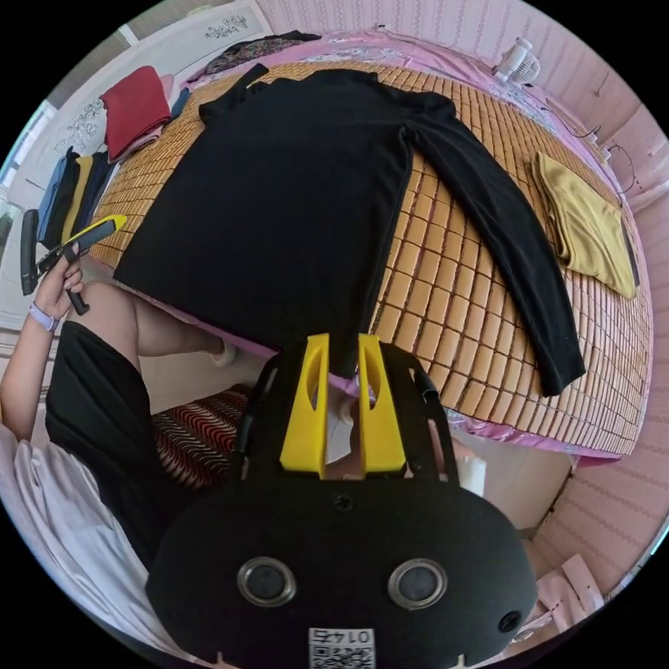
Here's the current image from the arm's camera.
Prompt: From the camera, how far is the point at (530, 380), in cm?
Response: 24.4 cm

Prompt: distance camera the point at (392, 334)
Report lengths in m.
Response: 0.276 m

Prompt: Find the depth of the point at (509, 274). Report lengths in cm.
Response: 25.6 cm

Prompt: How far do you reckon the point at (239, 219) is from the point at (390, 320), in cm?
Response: 30.4 cm

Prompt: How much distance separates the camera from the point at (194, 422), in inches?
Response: 18.5 in

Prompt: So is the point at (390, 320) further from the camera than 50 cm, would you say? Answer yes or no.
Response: no

